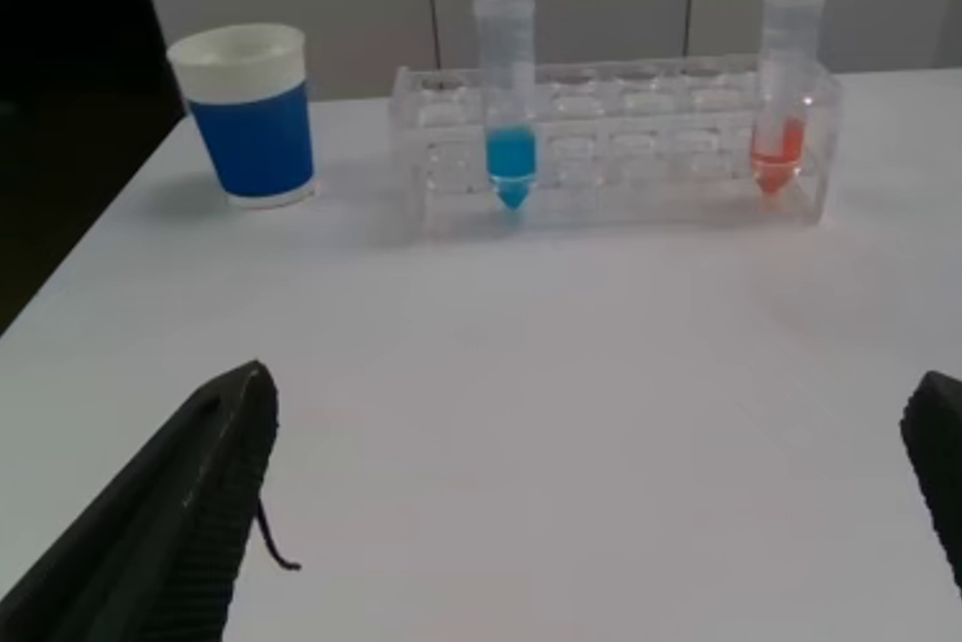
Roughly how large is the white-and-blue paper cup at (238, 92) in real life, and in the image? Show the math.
Actual size ≈ 10.7 cm
Edge pixels: (233, 25), (248, 206)
Apparent size = sqrt((248 - 233)^2 + (206 - 25)^2) = 182 px
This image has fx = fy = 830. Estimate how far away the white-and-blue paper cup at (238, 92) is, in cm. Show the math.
Distance = focal length * actual size / apparent size = 830 * 10.7 / 182 = 48.8 cm
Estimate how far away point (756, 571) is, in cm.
28.2
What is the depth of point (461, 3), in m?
1.261
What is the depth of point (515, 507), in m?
0.311
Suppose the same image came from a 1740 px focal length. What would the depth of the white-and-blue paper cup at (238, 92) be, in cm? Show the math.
Distance = focal length * actual size / apparent size = 1740 * 10.7 / 182 = 102.3 cm
